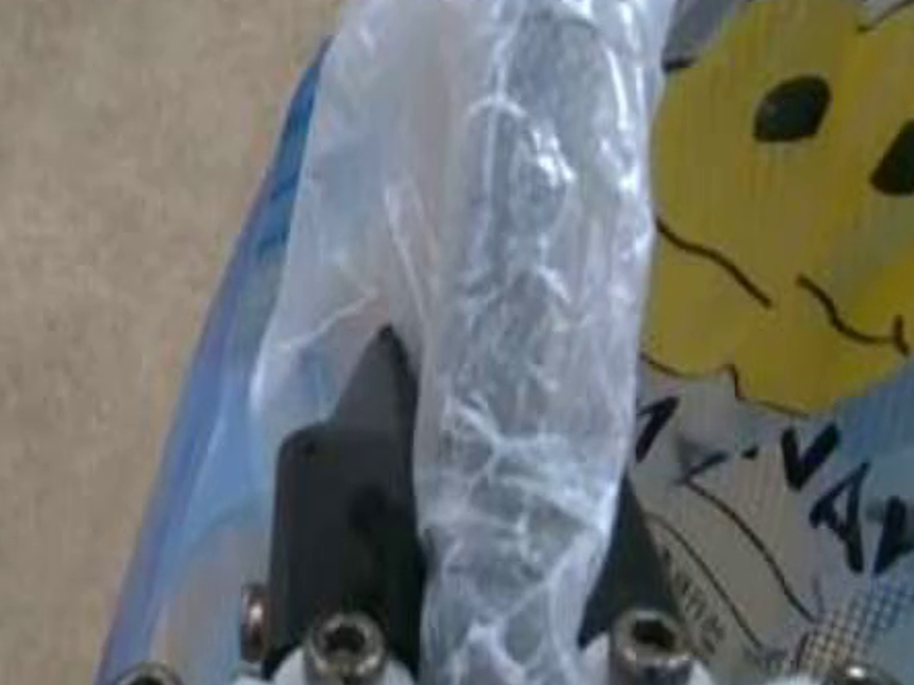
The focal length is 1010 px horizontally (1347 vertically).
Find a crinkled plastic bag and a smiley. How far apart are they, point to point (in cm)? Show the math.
Crinkled plastic bag: at (824, 40), depth ≈ 17.1 cm
Smiley: at (857, 169), depth ≈ 18.8 cm
Gap in the image plane ≈ 1.9 cm
Depth gap = 18.8 - 17.1 = 1.7 cm
Distance = √(gap in the image plane² + depth gap²) = √(1.9² + 1.7²) = 2.5 cm
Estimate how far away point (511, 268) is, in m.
0.10
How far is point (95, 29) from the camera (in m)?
0.62
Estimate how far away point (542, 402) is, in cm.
10.3
